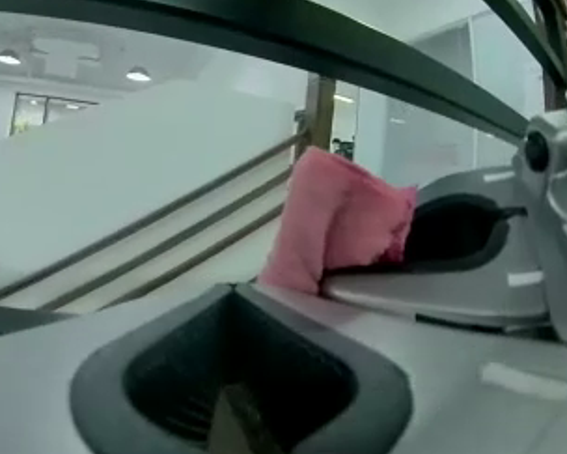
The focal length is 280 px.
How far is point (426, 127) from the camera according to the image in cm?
280.6

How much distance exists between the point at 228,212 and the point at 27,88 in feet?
21.458

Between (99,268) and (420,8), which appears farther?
(420,8)

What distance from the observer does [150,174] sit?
1.287 m

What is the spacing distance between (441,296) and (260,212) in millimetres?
1504

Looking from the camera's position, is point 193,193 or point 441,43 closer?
point 193,193

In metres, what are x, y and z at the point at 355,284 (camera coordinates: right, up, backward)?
(0.034, -0.028, -0.138)

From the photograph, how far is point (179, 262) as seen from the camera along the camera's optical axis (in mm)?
1442

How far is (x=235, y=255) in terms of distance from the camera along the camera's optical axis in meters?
1.570

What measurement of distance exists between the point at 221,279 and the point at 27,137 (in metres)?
1.250

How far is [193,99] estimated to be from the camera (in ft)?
4.314

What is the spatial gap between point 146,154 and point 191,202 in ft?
1.120

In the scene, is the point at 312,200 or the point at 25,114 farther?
the point at 25,114

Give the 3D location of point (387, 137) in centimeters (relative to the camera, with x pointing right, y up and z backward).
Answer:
(126.9, 101.7, -323.8)

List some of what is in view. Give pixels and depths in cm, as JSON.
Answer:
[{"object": "cloth", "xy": [342, 219], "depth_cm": 13.7}]

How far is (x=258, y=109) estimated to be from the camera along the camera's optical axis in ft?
4.931

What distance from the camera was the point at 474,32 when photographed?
2.140 metres

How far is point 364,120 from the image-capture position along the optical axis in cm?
308.4
